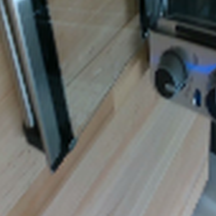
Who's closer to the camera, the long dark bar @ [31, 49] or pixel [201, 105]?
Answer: the long dark bar @ [31, 49]
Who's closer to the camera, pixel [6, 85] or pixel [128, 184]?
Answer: pixel [6, 85]
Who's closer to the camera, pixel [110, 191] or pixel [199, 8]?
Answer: pixel [199, 8]
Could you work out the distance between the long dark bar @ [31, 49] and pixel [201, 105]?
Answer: Somewhere around 208 mm.
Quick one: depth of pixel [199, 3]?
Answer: It's 366 mm away.
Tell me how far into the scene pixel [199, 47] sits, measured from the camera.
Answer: Estimated at 333 mm.
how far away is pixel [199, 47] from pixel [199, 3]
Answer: I get 54 mm.
